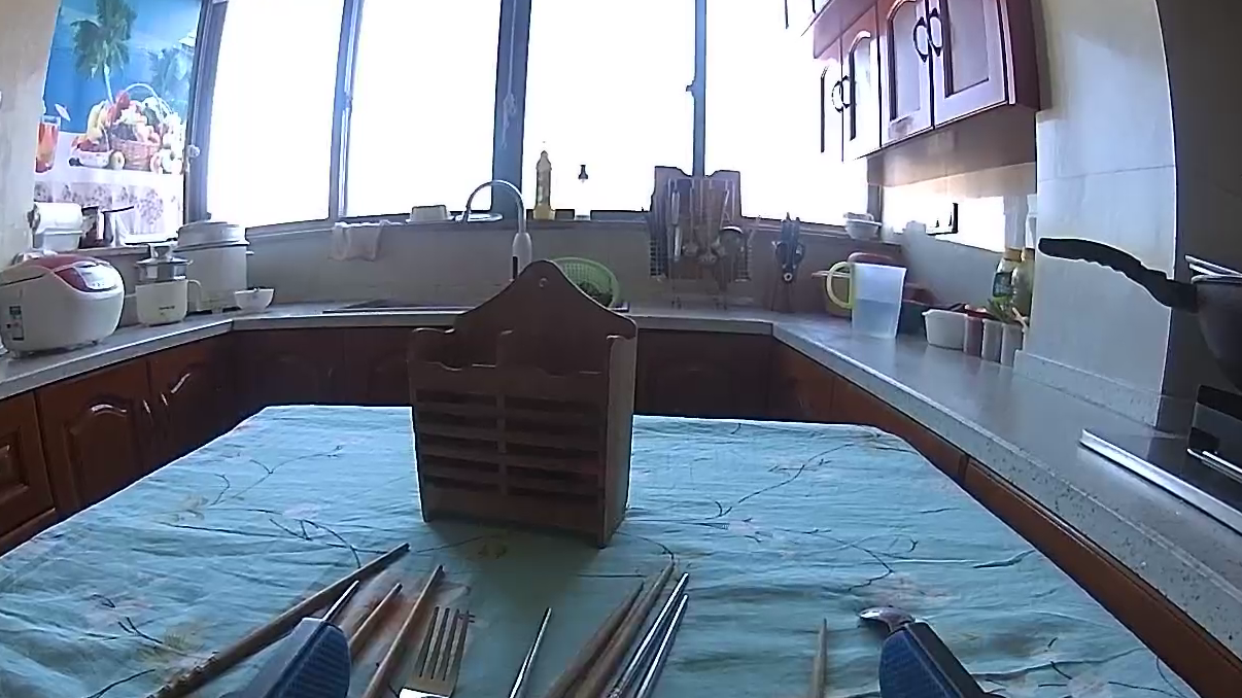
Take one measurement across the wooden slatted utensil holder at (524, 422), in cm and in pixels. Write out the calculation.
True span ~ 19.4 cm
Edge pixels: (511, 526), (529, 260)
Apparent span = sqrt((529 - 511)**2 + (526 - 260)**2) = 267 px
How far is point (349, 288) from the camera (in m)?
2.013
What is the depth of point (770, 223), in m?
1.855
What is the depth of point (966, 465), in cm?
56.3
